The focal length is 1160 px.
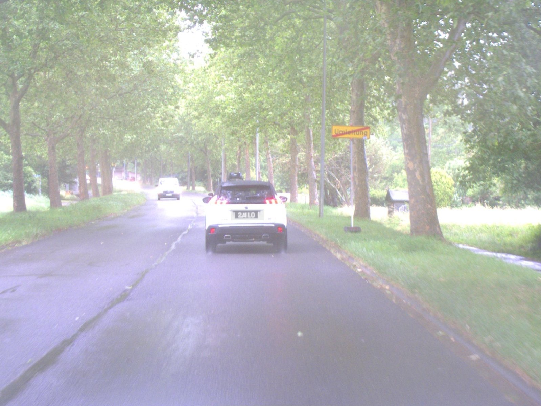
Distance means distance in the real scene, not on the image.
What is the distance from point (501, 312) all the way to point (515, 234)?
4081cm

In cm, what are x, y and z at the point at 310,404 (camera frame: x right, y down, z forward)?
(28, 138, 802)

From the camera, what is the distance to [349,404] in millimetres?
7988

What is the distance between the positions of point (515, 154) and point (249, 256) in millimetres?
16338

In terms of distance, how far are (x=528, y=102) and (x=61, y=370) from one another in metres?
21.0

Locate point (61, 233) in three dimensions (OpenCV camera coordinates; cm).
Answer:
(-601, 87, 3334)

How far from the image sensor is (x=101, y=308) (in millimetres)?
13973

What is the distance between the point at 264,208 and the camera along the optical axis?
23.7 meters

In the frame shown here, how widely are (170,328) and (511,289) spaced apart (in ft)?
15.1

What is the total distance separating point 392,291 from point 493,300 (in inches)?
121

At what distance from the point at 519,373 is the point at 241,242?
15.7m

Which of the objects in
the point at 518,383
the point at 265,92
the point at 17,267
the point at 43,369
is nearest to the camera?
the point at 518,383

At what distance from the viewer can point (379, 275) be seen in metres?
18.6

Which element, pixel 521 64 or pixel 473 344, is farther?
pixel 521 64

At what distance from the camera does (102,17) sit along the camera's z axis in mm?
42468

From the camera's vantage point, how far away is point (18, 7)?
41203mm

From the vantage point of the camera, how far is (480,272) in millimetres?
16791

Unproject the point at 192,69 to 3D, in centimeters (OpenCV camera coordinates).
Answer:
(-434, -732, 6424)

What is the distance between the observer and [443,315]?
12.8 m

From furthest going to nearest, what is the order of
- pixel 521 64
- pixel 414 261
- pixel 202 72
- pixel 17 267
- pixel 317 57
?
1. pixel 202 72
2. pixel 317 57
3. pixel 521 64
4. pixel 17 267
5. pixel 414 261

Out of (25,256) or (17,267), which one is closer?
(17,267)

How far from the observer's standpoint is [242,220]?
2368 cm
